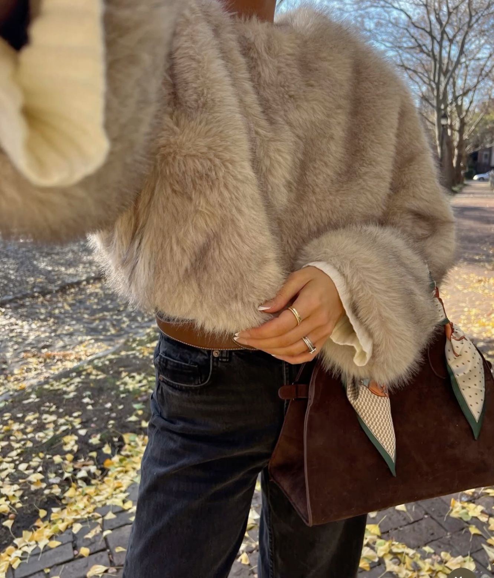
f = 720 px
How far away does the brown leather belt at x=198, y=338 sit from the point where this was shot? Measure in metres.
1.235 m
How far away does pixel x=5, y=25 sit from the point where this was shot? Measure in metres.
0.831 m
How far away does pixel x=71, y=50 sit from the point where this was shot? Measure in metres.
0.818 m
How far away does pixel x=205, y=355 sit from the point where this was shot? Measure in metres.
1.237 m
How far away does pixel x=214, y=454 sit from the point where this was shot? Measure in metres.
1.241 m
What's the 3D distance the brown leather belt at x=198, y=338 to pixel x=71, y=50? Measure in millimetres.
561 mm
